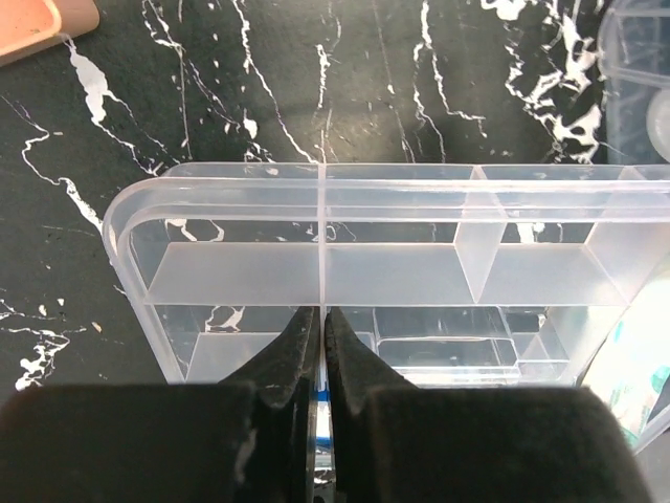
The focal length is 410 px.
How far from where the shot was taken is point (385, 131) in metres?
0.208

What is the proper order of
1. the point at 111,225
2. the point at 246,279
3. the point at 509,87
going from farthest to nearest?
1. the point at 509,87
2. the point at 246,279
3. the point at 111,225

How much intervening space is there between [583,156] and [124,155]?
24.8 centimetres

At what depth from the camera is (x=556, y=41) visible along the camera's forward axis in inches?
7.83

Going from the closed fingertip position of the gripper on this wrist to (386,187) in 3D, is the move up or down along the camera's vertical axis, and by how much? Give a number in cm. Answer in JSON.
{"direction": "up", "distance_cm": 3.6}

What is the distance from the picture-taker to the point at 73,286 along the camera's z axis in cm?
22.1

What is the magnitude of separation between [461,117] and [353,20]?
7.3 centimetres

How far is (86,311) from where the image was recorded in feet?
0.757

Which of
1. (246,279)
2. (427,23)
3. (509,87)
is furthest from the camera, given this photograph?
(509,87)

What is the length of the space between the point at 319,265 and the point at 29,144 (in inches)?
5.80

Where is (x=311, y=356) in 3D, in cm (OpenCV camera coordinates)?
(-0.4, 2.4, 9.6)

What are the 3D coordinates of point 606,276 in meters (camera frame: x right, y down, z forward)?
(0.097, 0.008, 0.141)

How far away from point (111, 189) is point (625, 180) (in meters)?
0.205

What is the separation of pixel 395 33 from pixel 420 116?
4.1 centimetres

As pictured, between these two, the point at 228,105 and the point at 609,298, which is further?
the point at 228,105

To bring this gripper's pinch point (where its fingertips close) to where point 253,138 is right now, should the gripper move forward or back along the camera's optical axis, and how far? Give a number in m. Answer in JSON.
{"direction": "forward", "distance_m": 0.048}

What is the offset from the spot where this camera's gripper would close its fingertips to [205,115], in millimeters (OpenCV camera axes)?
(-54, -83, 39)

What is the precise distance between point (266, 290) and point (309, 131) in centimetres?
9.9

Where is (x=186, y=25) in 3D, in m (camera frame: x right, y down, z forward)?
(-0.058, -0.095, 0.169)

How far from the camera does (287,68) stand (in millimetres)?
184

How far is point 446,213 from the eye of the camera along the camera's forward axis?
10.7 centimetres

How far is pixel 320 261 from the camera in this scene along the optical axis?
0.454 feet

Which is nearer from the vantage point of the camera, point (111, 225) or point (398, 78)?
point (111, 225)

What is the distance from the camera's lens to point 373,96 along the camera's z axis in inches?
7.77

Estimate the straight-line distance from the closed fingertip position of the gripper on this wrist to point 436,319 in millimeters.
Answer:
95

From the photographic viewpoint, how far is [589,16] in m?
0.195
